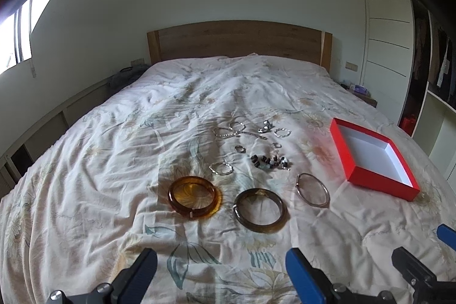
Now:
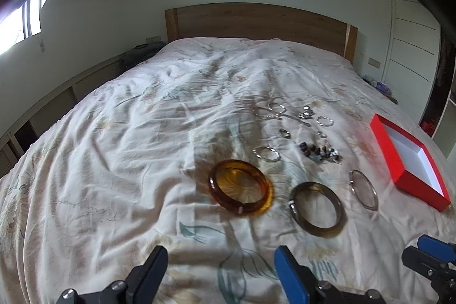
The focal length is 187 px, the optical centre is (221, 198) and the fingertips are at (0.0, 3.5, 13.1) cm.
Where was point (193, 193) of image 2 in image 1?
[155, 203]
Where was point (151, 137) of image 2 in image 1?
[129, 162]
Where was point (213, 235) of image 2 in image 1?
[167, 232]
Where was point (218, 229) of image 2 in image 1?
[171, 228]
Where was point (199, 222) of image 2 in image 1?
[158, 224]
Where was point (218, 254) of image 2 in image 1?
[168, 245]
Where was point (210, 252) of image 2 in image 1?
[162, 243]
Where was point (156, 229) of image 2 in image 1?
[130, 231]
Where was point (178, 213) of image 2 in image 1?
[144, 218]
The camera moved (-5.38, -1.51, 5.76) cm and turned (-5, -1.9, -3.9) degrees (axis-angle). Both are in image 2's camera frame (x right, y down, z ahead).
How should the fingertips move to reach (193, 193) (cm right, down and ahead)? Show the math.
Same point in image 1: (155, 203)
Lens distortion: too large to triangulate
Depth by eye ≈ 19.2 cm
Right of the camera ≈ -3.0 cm
Down from the camera ≈ -0.6 cm
From the fingertips = (right, down, depth) − fingertips = (-3.0, -0.6, 19.2) − (0.0, 3.5, 13.1) = (-3.0, -4.1, 6.1) cm
Between the fingers? no
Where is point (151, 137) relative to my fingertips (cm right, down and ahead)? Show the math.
Same point in image 1: (129, 162)
Lens distortion: too large to triangulate
Depth by eye ≈ 27.7 cm
Right of the camera ≈ -11.4 cm
Down from the camera ≈ -10.0 cm
From the fingertips = (right, down, depth) − fingertips = (-11.4, -10.0, 27.7) − (0.0, 3.5, 13.1) = (-11.4, -13.5, 14.6) cm
Between the fingers? no
